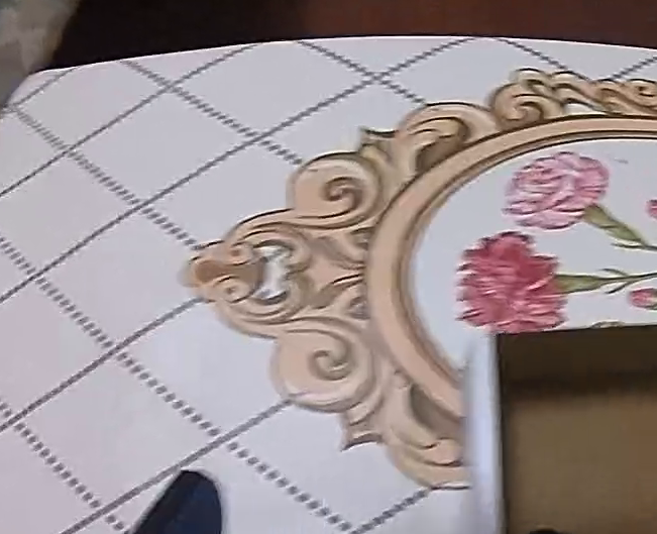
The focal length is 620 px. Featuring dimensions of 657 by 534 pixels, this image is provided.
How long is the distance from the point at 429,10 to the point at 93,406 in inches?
31.94

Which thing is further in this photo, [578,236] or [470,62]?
[470,62]

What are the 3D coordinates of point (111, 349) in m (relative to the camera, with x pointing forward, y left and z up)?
(0.258, 0.096, -0.034)

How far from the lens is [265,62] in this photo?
0.996ft

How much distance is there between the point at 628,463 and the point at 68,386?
236mm

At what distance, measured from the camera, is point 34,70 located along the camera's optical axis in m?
0.39

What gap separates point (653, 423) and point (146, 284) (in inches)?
8.65

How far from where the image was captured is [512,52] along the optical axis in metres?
0.29

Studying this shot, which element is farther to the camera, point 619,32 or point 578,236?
point 619,32

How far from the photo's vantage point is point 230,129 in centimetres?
29.0

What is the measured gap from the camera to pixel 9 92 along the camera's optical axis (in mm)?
367

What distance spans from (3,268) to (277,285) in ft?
0.48

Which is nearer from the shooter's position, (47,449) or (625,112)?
(47,449)

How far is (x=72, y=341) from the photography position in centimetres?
26.2

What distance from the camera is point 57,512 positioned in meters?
0.23

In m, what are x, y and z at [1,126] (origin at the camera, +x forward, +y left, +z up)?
(0.318, 0.193, 0.080)

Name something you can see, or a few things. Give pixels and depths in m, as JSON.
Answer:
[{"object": "table", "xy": [111, 268], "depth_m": 0.272}]

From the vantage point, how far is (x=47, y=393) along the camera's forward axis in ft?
0.84
